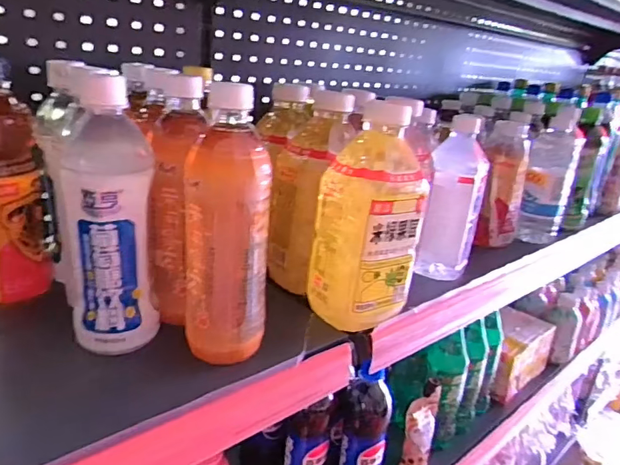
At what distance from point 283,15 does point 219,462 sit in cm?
57.7

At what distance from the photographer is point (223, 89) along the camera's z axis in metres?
0.338

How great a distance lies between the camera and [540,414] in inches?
48.90

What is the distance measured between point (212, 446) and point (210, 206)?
170 mm

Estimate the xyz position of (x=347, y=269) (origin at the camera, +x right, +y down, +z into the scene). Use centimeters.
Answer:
(3.3, 3.3, 43.2)

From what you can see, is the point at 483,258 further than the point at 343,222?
Yes

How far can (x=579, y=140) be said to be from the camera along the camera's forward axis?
792 mm

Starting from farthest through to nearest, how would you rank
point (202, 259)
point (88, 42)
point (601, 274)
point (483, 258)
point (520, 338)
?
point (601, 274) → point (520, 338) → point (483, 258) → point (88, 42) → point (202, 259)

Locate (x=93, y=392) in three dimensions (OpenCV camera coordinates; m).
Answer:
(-0.165, 0.122, 0.367)

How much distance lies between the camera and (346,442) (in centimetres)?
64.6

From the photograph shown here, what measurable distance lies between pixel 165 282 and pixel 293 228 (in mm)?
137

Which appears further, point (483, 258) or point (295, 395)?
point (483, 258)

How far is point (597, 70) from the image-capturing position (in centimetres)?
145.1

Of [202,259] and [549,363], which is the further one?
[549,363]

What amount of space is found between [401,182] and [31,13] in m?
0.372

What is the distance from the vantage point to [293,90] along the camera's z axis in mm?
554

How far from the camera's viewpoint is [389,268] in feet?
1.462

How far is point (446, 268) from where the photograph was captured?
600mm

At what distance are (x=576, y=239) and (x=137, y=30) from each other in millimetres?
1294

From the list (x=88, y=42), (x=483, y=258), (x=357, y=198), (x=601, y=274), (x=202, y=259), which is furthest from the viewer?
(x=601, y=274)

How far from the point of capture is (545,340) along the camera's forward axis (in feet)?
3.417

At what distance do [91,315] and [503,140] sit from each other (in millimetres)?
604

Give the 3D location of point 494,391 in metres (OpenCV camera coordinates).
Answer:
(0.342, 0.295, 0.893)
